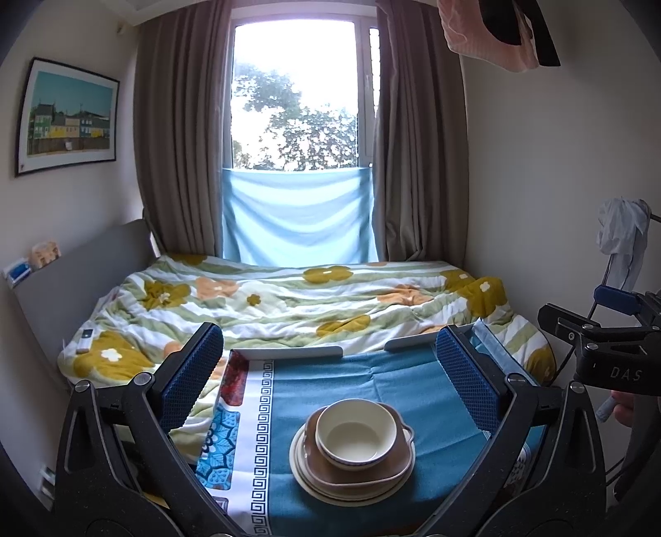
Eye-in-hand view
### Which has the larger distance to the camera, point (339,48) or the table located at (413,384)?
point (339,48)

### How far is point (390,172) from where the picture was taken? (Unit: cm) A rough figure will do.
approx. 163 centimetres

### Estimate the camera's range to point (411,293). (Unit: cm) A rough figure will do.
approx. 135 centimetres

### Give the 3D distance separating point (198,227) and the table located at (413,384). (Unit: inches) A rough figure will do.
approx. 62 inches

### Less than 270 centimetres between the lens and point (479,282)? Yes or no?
yes

